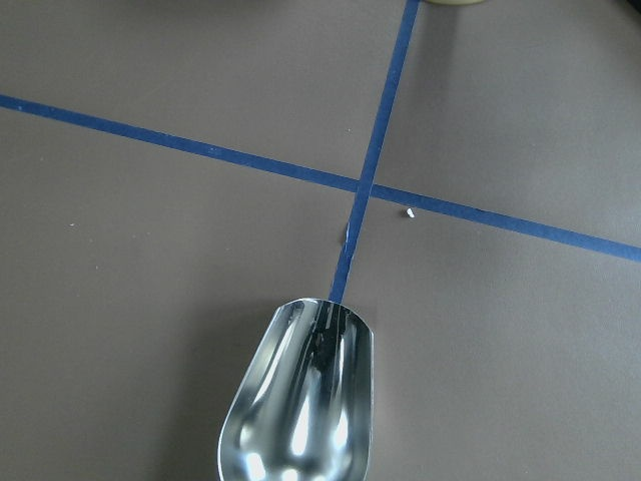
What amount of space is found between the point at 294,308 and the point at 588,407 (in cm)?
21.9

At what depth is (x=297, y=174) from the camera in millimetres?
357

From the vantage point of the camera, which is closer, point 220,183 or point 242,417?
point 242,417

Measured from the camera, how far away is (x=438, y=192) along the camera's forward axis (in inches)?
13.74

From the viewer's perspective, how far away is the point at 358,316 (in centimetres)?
33.6

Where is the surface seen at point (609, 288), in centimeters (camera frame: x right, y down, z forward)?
(20.8, 3.6, 33.4)

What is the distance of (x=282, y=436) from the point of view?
31.1 centimetres

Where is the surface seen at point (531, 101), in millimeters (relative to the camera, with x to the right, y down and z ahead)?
(159, -104, 352)

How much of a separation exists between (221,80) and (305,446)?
0.918 feet

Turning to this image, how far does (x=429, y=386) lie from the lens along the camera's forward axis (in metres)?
0.335

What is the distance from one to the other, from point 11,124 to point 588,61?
0.459 meters

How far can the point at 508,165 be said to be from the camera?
0.348m

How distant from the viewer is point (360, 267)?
13.64 inches

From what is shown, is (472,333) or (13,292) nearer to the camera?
(472,333)

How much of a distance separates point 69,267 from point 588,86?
422mm

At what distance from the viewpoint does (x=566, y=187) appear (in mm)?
343

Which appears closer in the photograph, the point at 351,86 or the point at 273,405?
the point at 273,405

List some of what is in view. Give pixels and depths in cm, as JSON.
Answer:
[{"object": "shiny metal scoop", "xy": [301, 402], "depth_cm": 31.6}]
